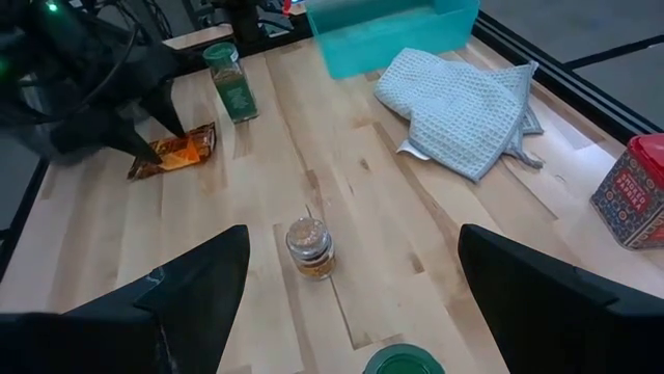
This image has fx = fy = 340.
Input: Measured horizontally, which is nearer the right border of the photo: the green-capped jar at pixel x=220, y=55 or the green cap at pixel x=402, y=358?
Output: The green cap
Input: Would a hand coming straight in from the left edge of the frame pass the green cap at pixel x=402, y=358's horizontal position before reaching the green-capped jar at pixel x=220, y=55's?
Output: No
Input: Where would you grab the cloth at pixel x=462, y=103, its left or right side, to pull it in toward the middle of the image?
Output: Left
